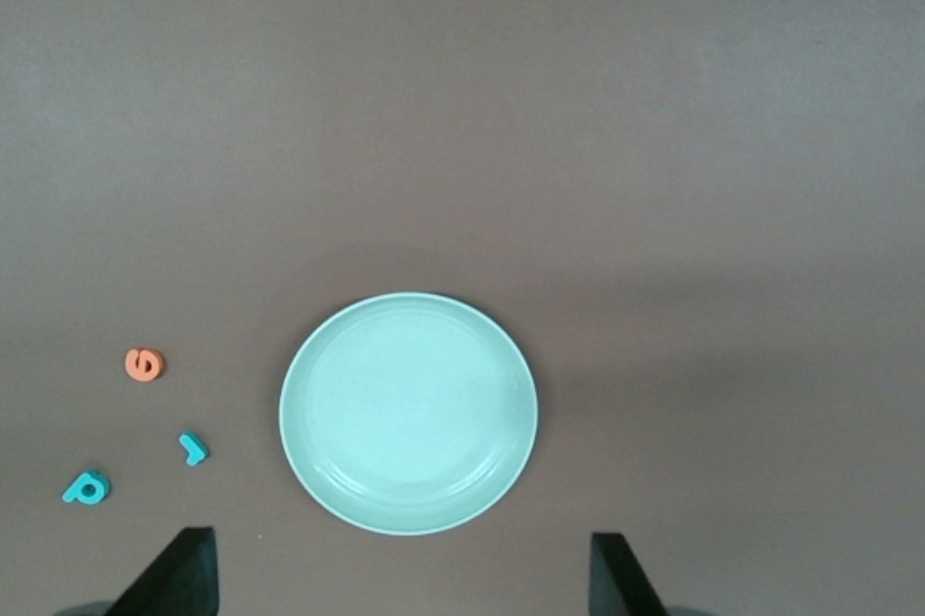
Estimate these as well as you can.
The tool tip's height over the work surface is 13.3 inches.
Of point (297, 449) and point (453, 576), point (453, 576) is lower.
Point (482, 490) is 0.6 inches above the work surface.
